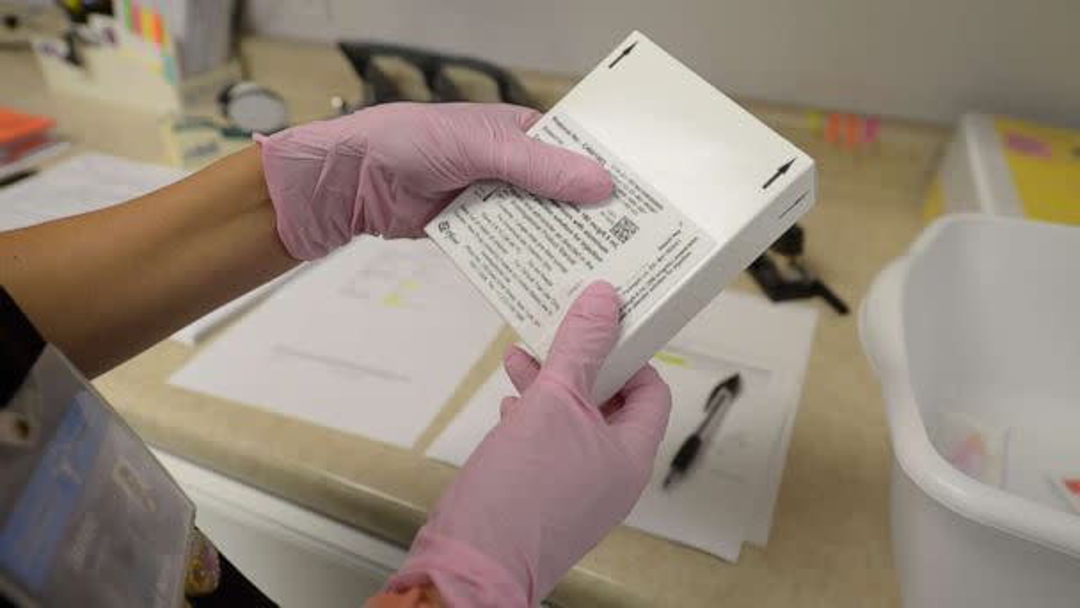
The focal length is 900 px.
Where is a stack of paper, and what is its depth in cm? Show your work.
Position in the image: (730, 450)
Opposite edges: (428, 454), (802, 386)
Size in the image = √((802 - 428)² + (454 - 386)²) = 380 px
Actual size ≈ 23.7 cm
Depth = focal length · actual size / size in the image = 900 · 23.7 / 380 = 56.1 cm
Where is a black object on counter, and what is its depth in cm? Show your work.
Position in the image: (428, 70)
Opposite edges: (345, 57), (532, 96)
Size in the image = √((532 - 345)² + (96 - 57)²) = 191 px
Actual size ≈ 18.0 cm
Depth = focal length · actual size / size in the image = 900 · 18.0 / 191 = 84.8 cm
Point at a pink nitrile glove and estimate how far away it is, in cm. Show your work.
Position in the image: (409, 168)
Opposite edges: (267, 185), (594, 160)
Size in the image = √((594 - 267)² + (185 - 160)²) = 328 px
Actual size ≈ 19.3 cm
Depth = focal length · actual size / size in the image = 900 · 19.3 / 328 = 53.0 cm
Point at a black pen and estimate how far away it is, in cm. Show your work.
Position in the image: (698, 434)
Opposite edges: (665, 488), (738, 374)
Size in the image = √((738 - 665)² + (488 - 374)²) = 135 px
Actual size ≈ 8.5 cm
Depth = focal length · actual size / size in the image = 900 · 8.5 / 135 = 56.7 cm
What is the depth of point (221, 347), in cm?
63.6
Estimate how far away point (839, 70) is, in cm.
76.9
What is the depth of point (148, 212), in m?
0.521
